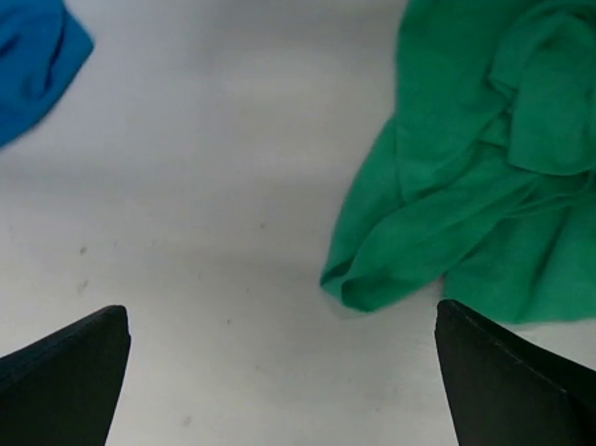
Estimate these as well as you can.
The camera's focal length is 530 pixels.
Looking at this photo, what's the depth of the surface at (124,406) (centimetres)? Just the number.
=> 30.4
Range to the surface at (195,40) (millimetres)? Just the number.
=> 422
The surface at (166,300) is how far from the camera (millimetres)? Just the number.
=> 329
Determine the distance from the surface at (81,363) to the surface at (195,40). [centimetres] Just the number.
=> 35.4
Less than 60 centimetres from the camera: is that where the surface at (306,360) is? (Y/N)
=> Y
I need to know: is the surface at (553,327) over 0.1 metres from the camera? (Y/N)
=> Y
